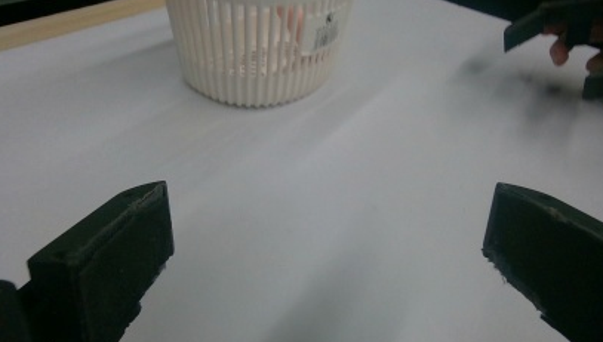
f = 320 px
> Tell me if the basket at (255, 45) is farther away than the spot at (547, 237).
Yes.
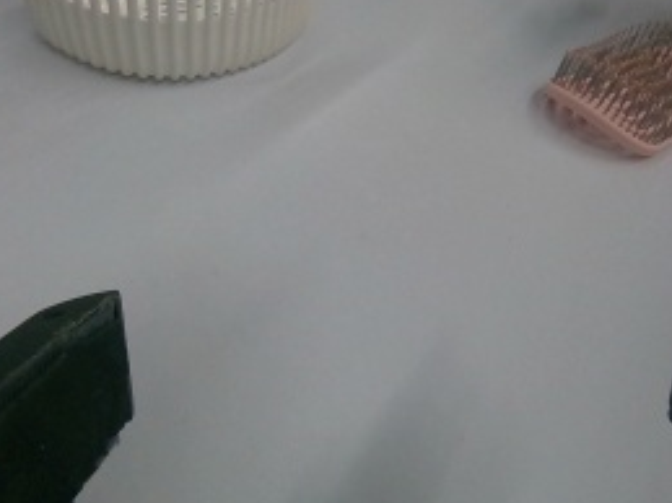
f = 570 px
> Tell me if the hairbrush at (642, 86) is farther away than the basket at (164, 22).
Yes.
